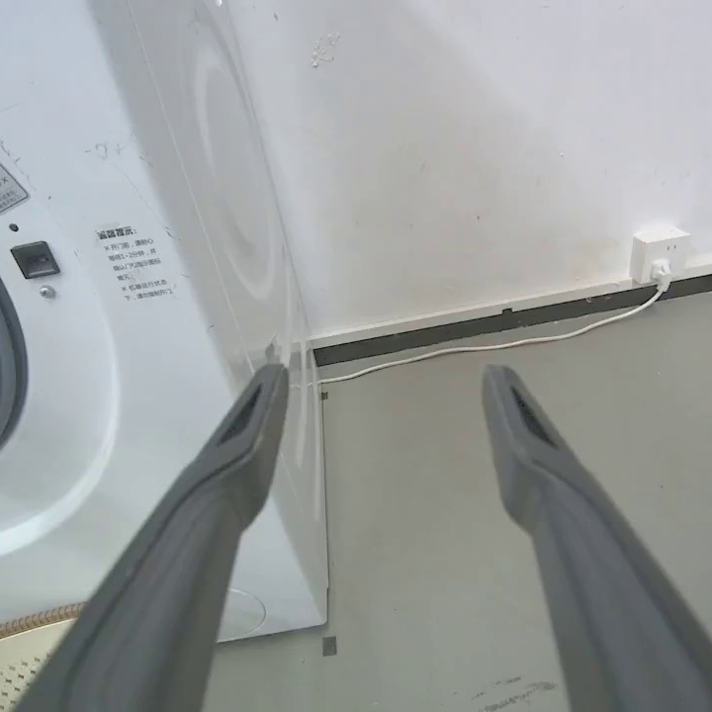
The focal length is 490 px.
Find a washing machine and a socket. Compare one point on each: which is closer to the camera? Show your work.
Washing machine: pixel (8, 186), depth ≈ 29.6 cm
Socket: pixel (664, 243), depth ≈ 95.7 cm
Comparison: 29.6 < 95.7
Answer: washing machine
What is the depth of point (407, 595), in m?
0.627
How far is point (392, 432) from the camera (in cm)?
87.2
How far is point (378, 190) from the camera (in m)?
0.901
